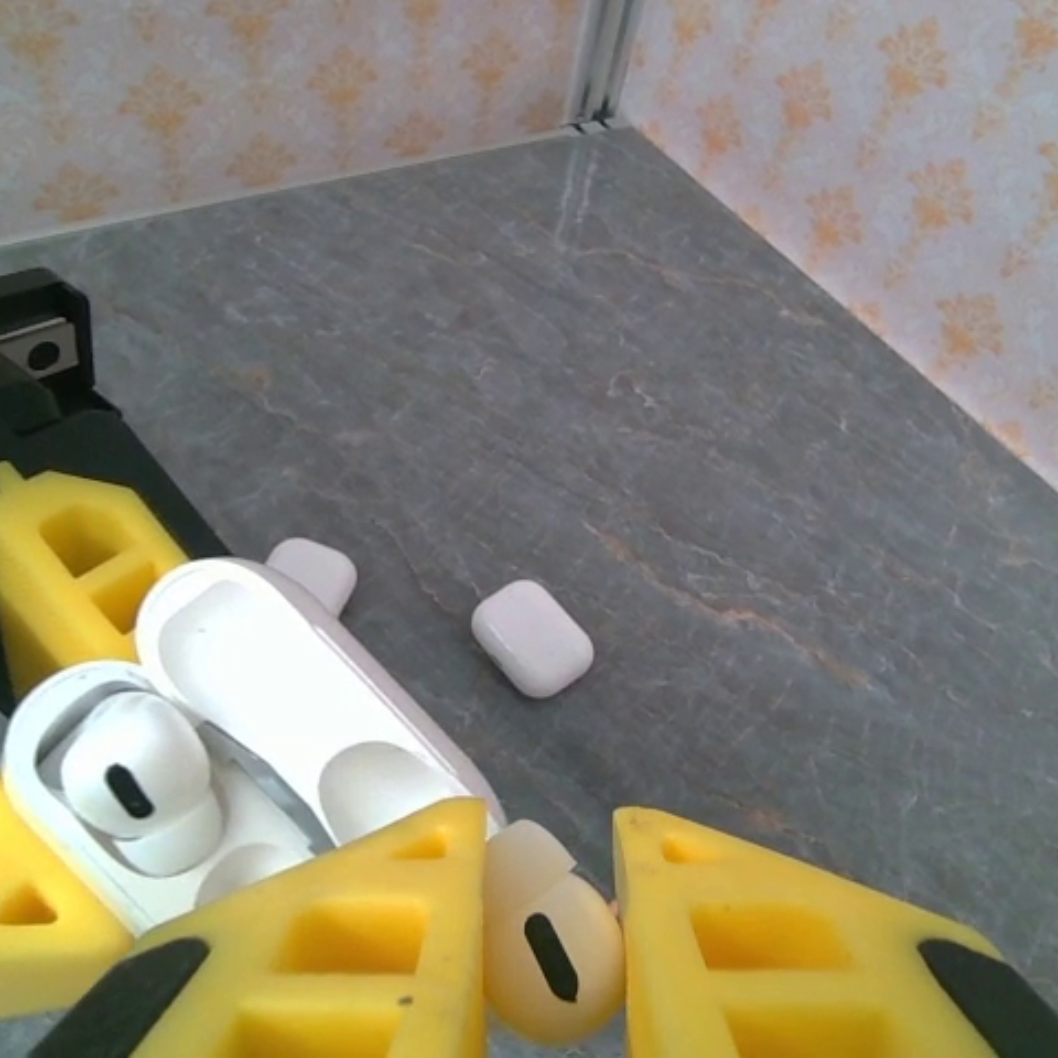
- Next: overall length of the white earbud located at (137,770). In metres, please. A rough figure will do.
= 0.02
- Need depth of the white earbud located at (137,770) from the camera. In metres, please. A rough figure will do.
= 0.10
